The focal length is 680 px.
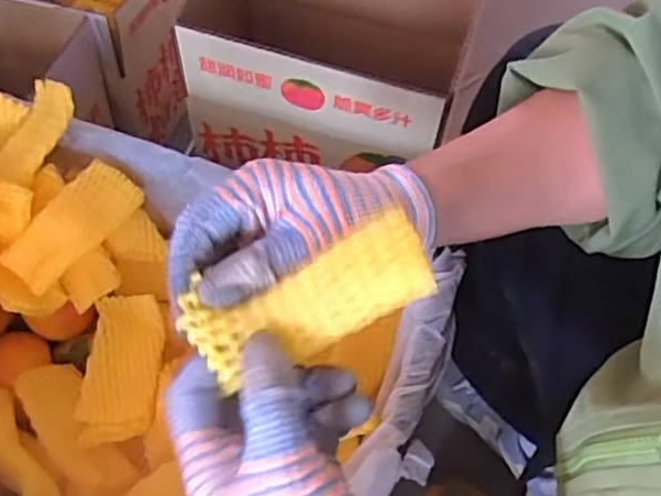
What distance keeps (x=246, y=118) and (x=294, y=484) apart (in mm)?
496

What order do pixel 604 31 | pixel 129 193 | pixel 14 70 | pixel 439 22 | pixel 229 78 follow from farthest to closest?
pixel 14 70, pixel 439 22, pixel 229 78, pixel 129 193, pixel 604 31

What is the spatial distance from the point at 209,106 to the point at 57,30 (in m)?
0.224

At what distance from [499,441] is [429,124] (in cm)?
34.2

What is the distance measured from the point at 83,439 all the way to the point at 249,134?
354 millimetres

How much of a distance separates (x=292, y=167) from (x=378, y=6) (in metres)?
0.450

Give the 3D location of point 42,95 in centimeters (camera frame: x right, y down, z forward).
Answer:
(-25.0, -13.1, 58.4)

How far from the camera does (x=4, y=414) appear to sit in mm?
506

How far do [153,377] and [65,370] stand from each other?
8.5 cm

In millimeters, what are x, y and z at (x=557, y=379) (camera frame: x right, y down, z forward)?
(163, 97, 494)

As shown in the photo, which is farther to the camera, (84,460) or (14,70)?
(14,70)

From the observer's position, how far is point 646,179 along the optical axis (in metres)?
0.378

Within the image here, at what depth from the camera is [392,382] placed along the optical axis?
1.631 feet

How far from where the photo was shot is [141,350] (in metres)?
0.538

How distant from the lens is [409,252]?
0.291m

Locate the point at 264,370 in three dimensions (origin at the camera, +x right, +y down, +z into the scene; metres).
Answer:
(-0.028, 0.051, 0.275)

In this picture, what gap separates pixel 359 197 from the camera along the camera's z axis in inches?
13.21

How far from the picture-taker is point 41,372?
533mm

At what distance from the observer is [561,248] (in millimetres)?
473

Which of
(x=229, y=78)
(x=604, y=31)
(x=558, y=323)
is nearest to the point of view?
(x=604, y=31)

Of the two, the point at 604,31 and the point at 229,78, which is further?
the point at 229,78

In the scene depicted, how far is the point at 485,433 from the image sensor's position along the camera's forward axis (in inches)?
28.87
